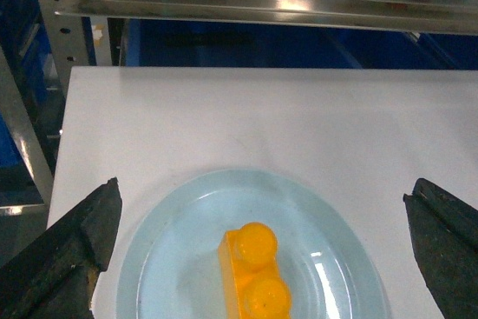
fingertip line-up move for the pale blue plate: left: 0.051 m and down: 0.149 m
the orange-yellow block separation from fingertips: 0.123 m
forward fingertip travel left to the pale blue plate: 0.077 m
